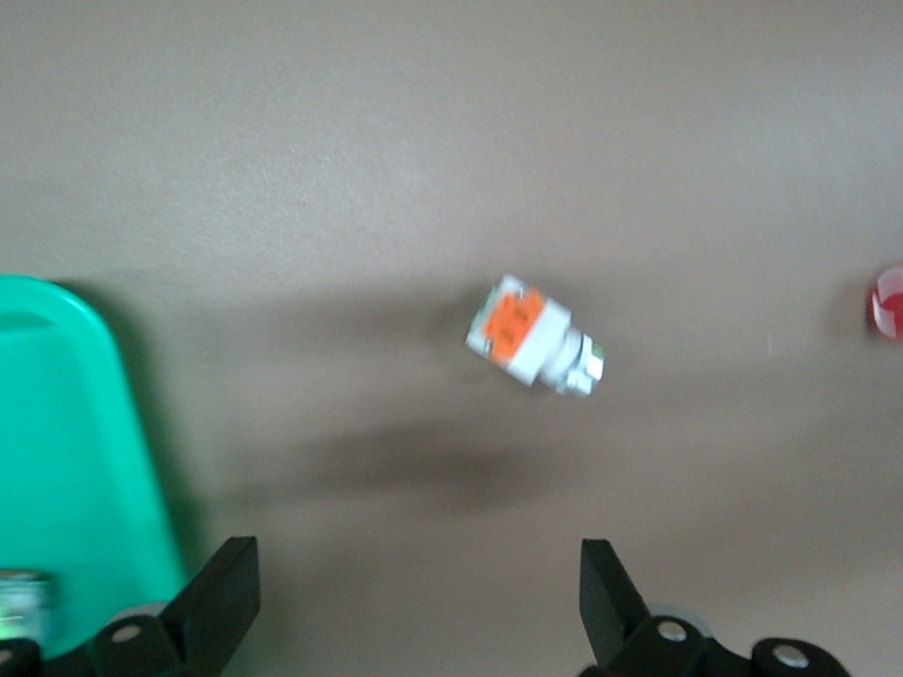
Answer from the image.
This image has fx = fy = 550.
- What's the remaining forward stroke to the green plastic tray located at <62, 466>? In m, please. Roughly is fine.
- It's 0.10 m.
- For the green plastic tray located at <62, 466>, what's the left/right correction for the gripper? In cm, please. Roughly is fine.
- Estimate: 18 cm to the left.
